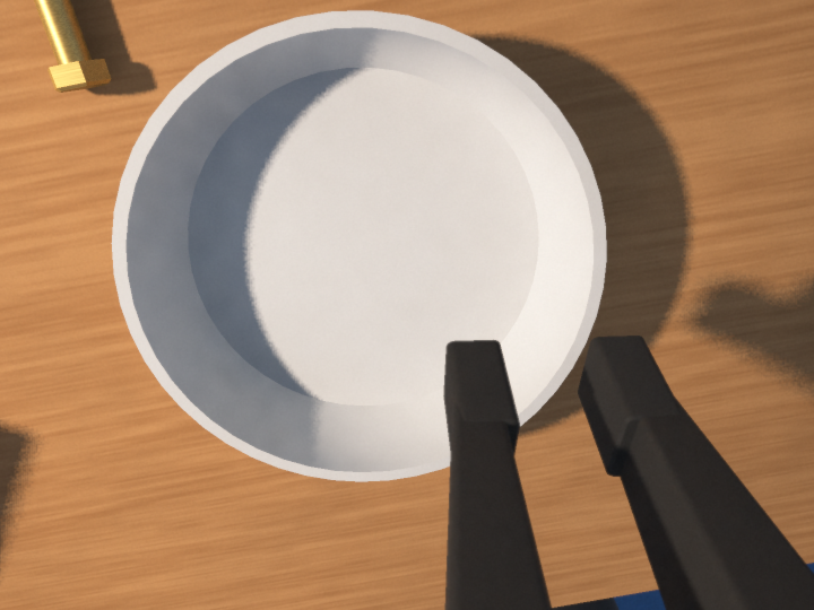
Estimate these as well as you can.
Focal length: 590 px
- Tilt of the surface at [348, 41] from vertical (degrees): 19
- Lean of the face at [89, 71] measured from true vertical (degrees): 30
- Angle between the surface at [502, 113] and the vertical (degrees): 27
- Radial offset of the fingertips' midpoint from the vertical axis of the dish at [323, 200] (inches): 1.3
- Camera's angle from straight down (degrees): 22
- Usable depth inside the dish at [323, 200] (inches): 0.9
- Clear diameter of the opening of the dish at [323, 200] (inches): 4.5
